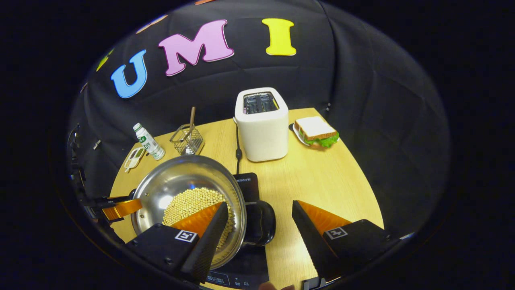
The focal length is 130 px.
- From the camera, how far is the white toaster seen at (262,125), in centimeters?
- 26.8 centimeters
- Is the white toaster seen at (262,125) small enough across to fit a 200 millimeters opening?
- Yes
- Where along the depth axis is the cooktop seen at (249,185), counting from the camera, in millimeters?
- 267 millimeters
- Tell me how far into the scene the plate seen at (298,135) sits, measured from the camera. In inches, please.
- 16.0 inches
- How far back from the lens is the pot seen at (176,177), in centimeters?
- 24.9 centimeters
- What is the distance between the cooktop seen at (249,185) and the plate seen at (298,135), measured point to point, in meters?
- 0.248 meters
